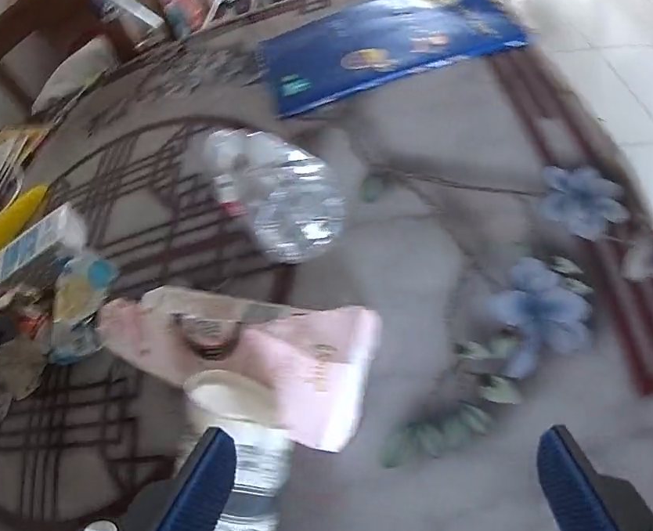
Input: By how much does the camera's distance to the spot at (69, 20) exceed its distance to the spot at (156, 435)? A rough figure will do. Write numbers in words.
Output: twenty-two inches
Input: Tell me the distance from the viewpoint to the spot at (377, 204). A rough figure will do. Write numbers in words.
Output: thirteen inches
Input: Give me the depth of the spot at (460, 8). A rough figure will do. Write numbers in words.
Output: eighteen inches
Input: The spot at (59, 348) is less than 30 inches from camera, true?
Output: yes
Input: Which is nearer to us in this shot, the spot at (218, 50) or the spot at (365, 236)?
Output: the spot at (365, 236)
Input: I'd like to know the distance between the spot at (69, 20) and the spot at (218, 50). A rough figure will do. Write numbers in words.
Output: twenty-two inches
